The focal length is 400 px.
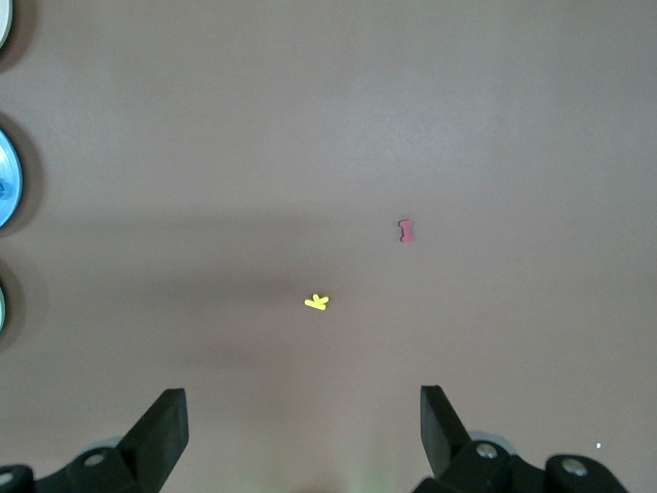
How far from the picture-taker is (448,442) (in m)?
0.114

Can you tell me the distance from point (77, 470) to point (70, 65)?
635 millimetres

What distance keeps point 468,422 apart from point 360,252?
342mm

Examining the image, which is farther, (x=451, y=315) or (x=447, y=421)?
(x=451, y=315)

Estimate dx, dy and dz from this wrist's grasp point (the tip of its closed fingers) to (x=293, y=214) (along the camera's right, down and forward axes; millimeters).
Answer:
(-45, -110, 429)

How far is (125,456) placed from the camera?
11.2cm

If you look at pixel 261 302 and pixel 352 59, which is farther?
pixel 261 302

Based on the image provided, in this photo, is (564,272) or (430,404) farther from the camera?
(564,272)

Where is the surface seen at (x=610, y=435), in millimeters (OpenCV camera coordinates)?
(466, 313, 656)

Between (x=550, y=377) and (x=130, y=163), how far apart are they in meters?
0.733

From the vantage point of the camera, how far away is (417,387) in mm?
644

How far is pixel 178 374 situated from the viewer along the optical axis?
0.647 metres

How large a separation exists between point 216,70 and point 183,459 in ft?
2.078

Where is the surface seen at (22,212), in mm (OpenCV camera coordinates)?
(-473, -55, 602)

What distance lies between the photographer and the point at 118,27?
0.545m

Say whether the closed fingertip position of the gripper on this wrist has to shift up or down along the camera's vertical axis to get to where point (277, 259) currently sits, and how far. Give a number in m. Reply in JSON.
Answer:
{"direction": "up", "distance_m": 0.043}

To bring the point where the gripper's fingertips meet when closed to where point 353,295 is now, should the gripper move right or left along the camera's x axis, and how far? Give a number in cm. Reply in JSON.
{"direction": "right", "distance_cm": 4.6}

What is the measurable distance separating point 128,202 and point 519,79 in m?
0.593

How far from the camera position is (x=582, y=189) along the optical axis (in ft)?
1.889

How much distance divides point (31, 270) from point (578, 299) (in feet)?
2.808

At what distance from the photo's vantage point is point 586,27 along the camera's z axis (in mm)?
532

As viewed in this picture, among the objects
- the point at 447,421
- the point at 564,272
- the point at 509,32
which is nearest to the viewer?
the point at 447,421

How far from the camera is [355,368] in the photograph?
640 millimetres

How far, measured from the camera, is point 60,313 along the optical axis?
24.86 inches

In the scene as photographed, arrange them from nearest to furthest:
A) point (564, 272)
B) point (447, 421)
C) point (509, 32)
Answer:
1. point (447, 421)
2. point (509, 32)
3. point (564, 272)

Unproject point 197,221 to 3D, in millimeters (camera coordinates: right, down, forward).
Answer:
(-201, -40, 598)

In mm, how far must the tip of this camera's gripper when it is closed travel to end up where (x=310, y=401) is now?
526
